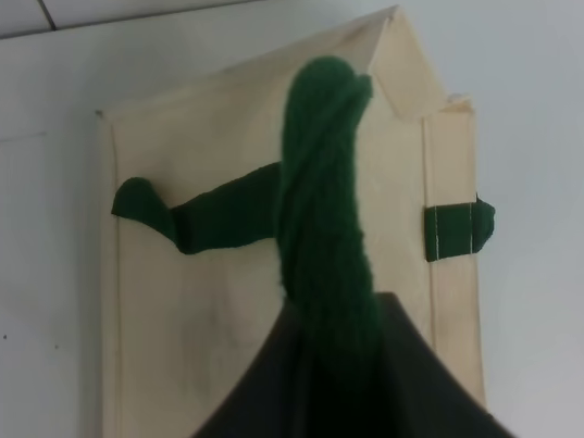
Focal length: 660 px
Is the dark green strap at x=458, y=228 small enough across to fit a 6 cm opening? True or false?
True.
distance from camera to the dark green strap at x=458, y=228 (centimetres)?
49.6 cm.
